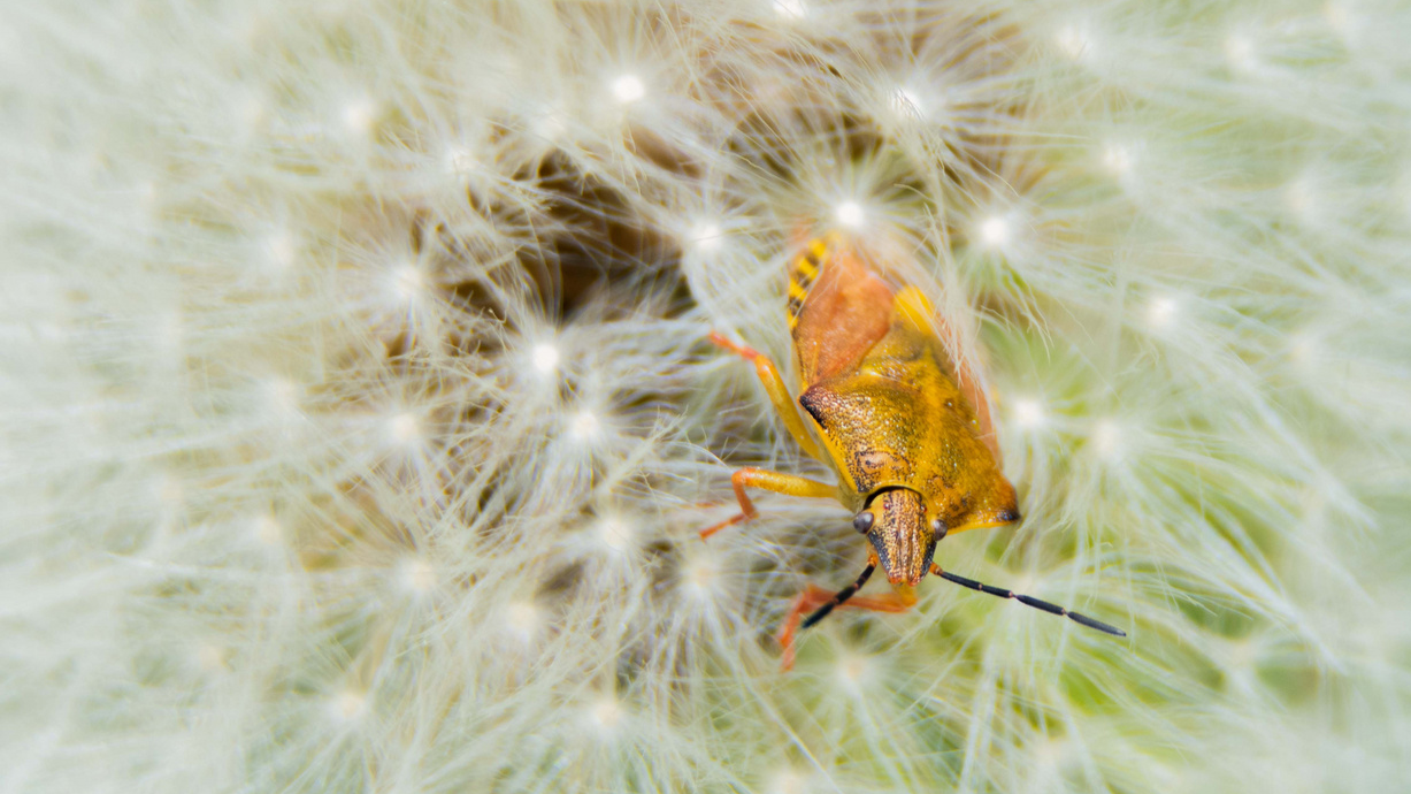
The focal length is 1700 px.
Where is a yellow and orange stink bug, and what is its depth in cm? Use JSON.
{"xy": [880, 434], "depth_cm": 5.0}
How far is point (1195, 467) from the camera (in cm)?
5.8
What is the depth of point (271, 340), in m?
0.055
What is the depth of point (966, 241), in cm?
5.6
